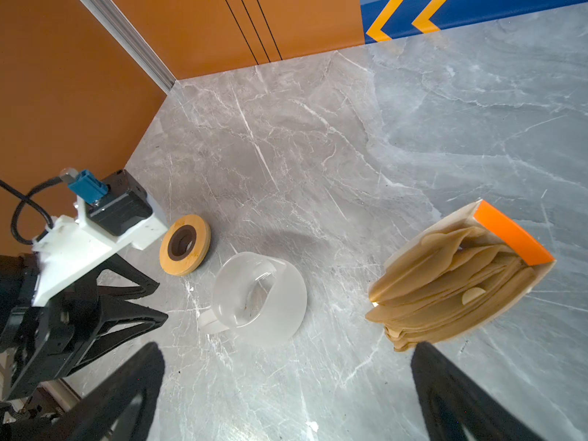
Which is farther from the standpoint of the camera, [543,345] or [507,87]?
[507,87]

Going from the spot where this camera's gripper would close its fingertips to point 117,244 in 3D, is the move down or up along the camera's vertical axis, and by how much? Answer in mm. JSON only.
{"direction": "up", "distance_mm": 32}

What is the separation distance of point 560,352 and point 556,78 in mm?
311

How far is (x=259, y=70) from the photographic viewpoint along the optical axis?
1.943ft

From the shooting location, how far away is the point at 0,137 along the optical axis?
1.606 ft

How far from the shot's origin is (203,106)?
24.47 inches

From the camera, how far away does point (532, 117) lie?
30.9cm

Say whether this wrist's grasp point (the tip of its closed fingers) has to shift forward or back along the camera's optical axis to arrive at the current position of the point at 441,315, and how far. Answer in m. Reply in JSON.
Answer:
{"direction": "forward", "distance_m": 0.107}

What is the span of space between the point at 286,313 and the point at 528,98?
1.310 ft

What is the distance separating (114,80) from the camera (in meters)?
0.649

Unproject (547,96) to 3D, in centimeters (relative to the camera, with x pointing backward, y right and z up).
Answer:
(-31.2, 31.8, 14.6)

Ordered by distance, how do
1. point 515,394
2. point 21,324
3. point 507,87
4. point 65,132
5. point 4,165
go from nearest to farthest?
point 21,324, point 515,394, point 507,87, point 4,165, point 65,132

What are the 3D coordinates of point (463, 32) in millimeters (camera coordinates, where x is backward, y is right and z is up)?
(-402, 278, 289)

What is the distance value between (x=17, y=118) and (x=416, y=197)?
0.782 m

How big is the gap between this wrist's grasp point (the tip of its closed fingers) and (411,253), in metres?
0.165

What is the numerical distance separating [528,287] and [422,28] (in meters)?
0.480

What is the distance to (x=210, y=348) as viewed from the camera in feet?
1.143

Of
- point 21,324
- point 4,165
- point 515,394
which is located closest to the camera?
point 21,324

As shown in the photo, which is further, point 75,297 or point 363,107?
point 363,107

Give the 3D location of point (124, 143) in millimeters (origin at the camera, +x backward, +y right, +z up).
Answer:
(-681, -475, 202)

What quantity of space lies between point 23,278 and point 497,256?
0.333 meters

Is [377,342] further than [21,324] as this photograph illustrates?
Yes

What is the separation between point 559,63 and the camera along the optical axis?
32.2 cm

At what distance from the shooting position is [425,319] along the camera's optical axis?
0.214 m

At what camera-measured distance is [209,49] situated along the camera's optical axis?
63.9 cm

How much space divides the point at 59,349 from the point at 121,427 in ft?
0.431

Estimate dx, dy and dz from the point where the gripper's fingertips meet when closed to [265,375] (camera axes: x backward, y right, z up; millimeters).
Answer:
(-211, -32, -129)
